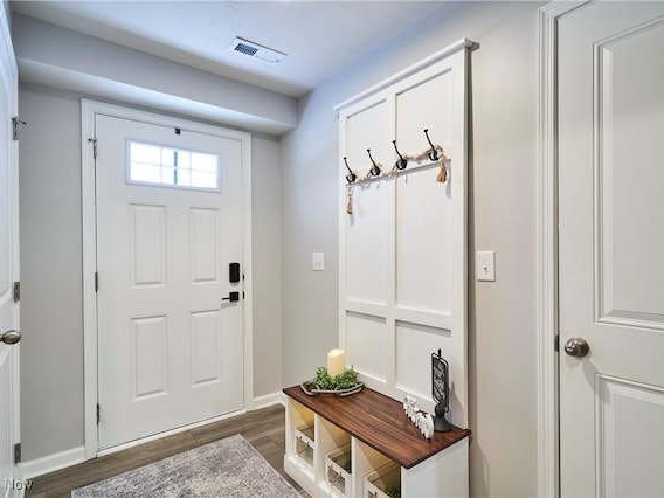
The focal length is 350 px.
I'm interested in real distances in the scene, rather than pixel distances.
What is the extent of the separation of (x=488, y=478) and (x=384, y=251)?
3.80ft

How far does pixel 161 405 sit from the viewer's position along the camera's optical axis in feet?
8.15

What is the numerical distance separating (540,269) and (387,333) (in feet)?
2.89

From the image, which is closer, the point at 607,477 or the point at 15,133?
the point at 607,477

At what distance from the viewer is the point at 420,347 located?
1794 millimetres

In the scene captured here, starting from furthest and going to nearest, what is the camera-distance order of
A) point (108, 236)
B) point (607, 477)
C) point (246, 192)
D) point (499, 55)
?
point (246, 192), point (108, 236), point (499, 55), point (607, 477)

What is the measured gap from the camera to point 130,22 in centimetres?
189

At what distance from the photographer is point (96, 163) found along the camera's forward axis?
89.2 inches

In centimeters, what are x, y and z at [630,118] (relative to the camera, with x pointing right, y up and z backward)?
(100, 44, -115)

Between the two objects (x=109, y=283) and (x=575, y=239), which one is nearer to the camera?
(x=575, y=239)

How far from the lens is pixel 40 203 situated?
2.09 m

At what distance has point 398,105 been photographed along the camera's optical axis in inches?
74.3

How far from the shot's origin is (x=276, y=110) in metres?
2.69

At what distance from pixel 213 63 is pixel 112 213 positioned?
3.82ft

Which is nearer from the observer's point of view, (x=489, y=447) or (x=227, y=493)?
(x=489, y=447)

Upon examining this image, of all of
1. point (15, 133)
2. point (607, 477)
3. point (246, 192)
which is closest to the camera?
point (607, 477)

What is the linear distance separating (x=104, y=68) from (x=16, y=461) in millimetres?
2124

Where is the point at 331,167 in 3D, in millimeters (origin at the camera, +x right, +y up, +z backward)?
(-1, 564, -2444)

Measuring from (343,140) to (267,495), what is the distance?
6.80 ft

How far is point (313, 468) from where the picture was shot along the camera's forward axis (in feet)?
6.14

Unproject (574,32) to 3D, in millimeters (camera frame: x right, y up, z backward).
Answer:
(900, 803, -1279)

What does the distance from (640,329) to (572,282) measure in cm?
24

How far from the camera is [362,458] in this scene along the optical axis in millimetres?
1600
